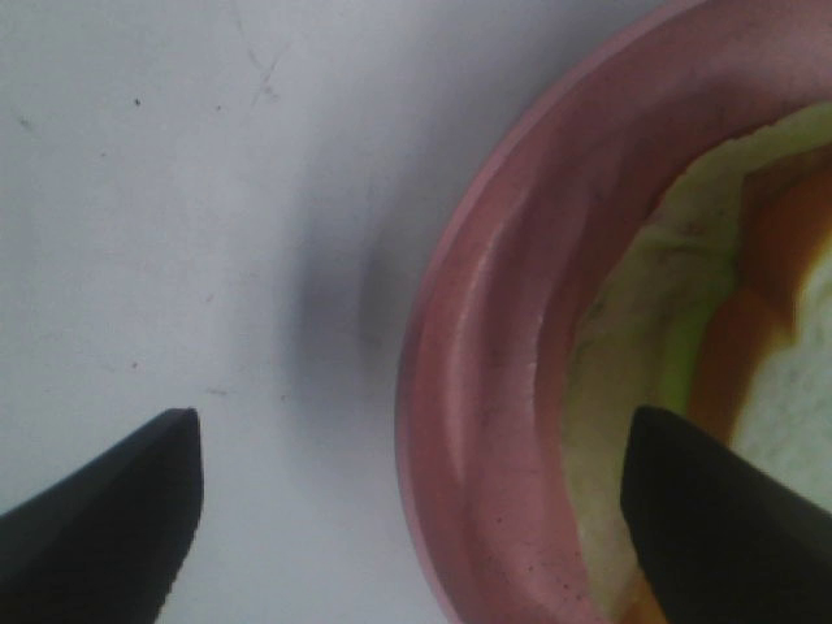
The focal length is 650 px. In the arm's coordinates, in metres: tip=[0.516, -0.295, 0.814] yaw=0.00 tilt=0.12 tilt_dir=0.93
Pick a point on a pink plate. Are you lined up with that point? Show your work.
Pink plate: at (494, 365)
Spot straight below the gripper: (396, 340)
Error right in the image ≈ 0.026 m
Error up in the image ≈ -0.006 m
Image right, in the arm's axes = (cos(yaw), sin(yaw)) = (cos(0.00), sin(0.00)) = (1.000, 0.000)
Image up, in the arm's axes = (-sin(yaw), cos(yaw)) = (0.000, 1.000)
Move = error right × image right + error up × image up = 0.026 × (1.000, 0.000) + (-0.006) × (0.000, 1.000) = (0.026, -0.006) m
Goal = tip + move = (0.516, -0.295) + (0.026, -0.006) = (0.542, -0.301) m
Length of the move = √(0.026² + (-0.006)²) = 0.027 m
Lined up (within 0.02 m)? 0.027 ≥ 0.02, so no
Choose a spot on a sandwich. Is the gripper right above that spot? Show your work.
Sandwich: at (780, 273)
Spot straight below the gripper: (396, 340)
Error right in the image ≈ 0.077 m
Error up in the image ≈ 0.029 m
Image right, in the arm's axes = (cos(yaw), sin(yaw)) = (cos(0.00), sin(0.00)) = (1.000, 0.000)
Image up, in the arm's axes = (-sin(yaw), cos(yaw)) = (0.000, 1.000)
Move = error right × image right + error up × image up = 0.077 × (1.000, 0.000) + 0.029 × (0.000, 1.000) = (0.077, 0.029) m
Goal = tip + move = (0.516, -0.295) + (0.077, 0.029) = (0.593, -0.266) m
Length of the move = √(0.077² + 0.029²) = 0.082 m
Lined up (within 0.02 m)? 0.082 ≥ 0.02, so no
